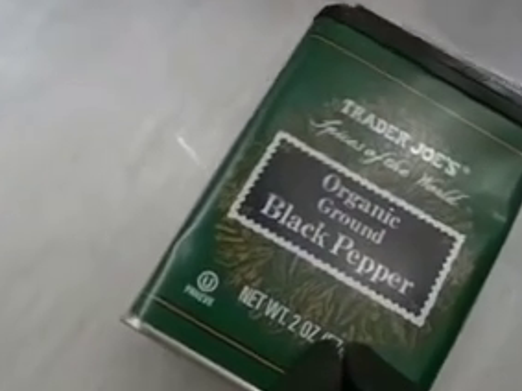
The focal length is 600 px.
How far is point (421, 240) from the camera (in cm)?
10.2
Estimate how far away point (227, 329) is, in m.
0.097
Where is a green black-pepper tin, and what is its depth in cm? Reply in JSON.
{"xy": [338, 211], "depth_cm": 10.2}
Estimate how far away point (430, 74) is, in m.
0.110
